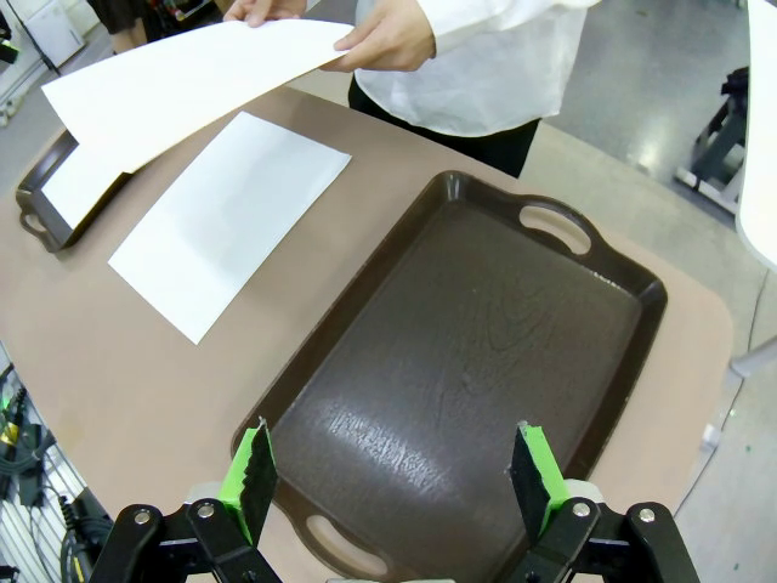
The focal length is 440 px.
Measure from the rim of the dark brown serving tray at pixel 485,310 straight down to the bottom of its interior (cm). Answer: 2 cm
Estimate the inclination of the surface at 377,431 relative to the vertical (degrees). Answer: 89°
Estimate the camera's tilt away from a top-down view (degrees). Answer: 25°
